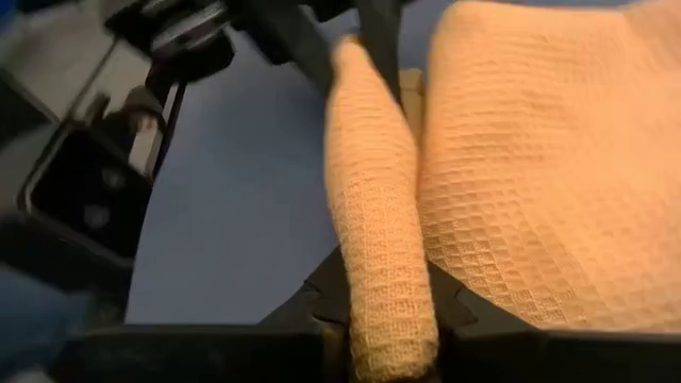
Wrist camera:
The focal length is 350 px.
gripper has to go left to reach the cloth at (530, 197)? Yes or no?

no

